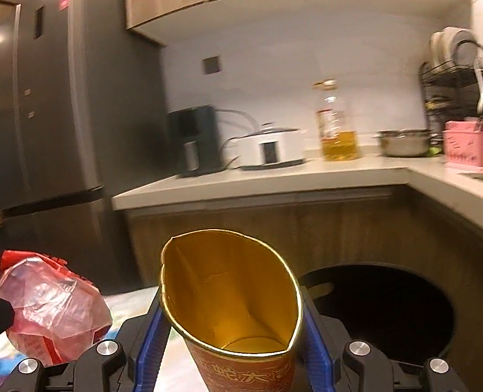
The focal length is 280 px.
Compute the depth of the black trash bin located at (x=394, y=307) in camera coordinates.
Approximately 34.2 cm.
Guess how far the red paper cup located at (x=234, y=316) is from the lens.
Approximately 14.7 cm.
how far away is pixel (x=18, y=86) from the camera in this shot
Approximately 82.7 cm.
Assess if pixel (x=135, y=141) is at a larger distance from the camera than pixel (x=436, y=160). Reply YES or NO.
YES.
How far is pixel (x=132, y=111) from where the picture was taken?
Approximately 112.0 cm.
